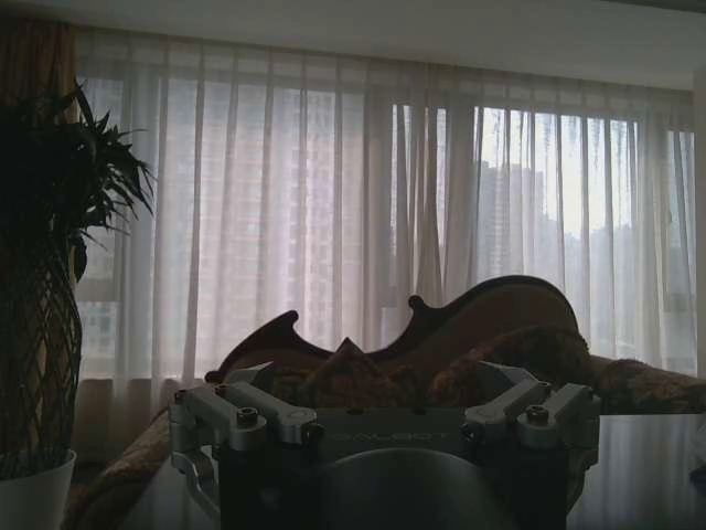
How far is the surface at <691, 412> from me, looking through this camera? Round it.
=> 128 cm from the camera.
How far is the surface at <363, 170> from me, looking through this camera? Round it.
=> 253 cm from the camera.
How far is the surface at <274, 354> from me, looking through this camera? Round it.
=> 178 cm from the camera.
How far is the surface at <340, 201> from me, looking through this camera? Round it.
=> 250 cm from the camera.
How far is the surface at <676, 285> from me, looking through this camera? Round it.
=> 281 cm from the camera.
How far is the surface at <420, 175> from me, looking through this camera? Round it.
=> 258 cm from the camera.
